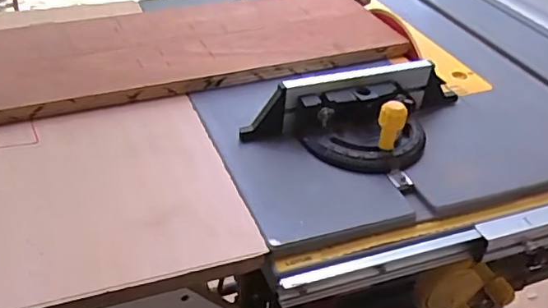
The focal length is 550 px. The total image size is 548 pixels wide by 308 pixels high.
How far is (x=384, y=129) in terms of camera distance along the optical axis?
0.560 meters

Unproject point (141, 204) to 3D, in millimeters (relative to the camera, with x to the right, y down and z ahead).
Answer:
(-120, 46, 496)

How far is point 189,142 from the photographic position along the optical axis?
578 mm

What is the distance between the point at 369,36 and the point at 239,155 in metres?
0.288

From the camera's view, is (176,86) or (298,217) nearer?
(298,217)

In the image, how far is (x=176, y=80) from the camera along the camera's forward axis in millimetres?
632

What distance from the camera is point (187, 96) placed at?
634 millimetres

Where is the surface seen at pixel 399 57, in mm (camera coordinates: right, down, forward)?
(169, -131, 774)

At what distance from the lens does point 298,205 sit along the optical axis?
0.521m

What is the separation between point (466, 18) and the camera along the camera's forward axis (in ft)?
2.880

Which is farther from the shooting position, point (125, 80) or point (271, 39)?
point (271, 39)

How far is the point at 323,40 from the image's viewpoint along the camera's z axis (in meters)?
0.730

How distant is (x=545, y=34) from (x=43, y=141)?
2.260 ft

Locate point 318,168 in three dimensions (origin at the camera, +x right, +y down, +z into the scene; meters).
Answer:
(0.045, 0.015, 0.565)

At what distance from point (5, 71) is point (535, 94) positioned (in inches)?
24.86

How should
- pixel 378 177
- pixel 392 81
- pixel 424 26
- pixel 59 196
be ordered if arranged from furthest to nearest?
pixel 424 26, pixel 392 81, pixel 378 177, pixel 59 196

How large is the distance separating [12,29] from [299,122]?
14.91 inches

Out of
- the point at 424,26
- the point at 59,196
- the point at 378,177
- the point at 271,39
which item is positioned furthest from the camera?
the point at 424,26

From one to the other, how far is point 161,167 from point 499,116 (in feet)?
1.378

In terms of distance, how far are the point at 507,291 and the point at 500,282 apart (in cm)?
1.2

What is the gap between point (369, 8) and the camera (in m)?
0.837

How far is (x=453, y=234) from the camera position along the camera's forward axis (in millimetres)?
533

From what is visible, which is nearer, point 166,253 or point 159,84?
point 166,253
